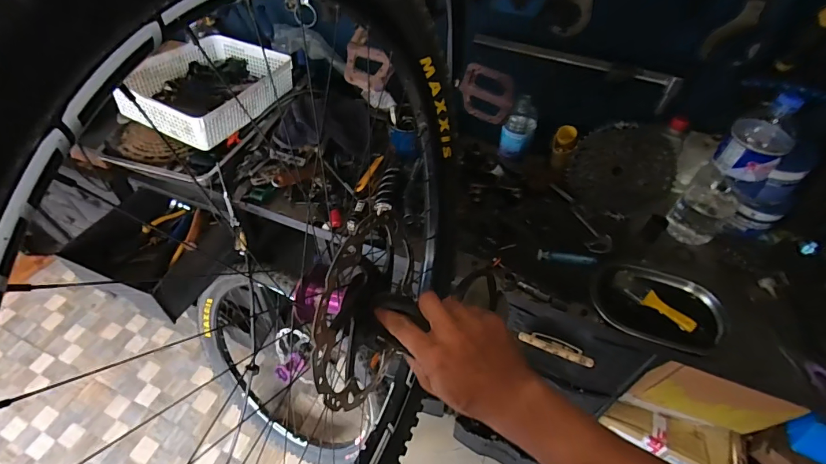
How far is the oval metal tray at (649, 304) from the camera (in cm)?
71.4
